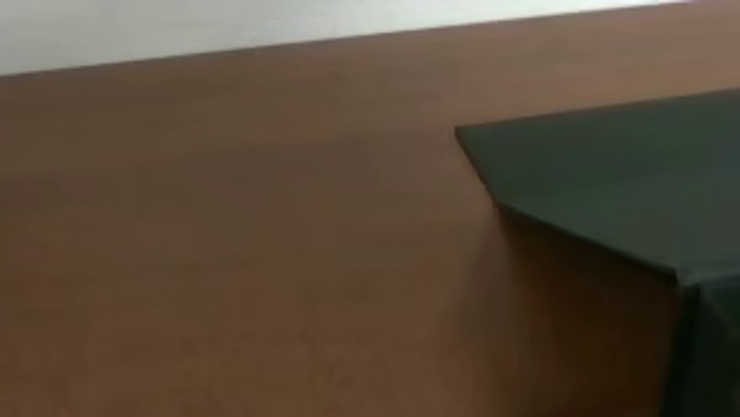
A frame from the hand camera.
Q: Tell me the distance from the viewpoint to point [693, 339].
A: 26.1cm
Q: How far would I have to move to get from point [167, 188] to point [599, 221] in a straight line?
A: 23.1cm
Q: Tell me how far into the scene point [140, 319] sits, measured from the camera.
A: 36.8cm
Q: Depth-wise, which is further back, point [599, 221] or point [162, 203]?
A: point [162, 203]
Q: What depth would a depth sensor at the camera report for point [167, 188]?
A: 45.5cm
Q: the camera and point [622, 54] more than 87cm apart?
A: no
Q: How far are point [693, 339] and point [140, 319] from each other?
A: 22.9cm
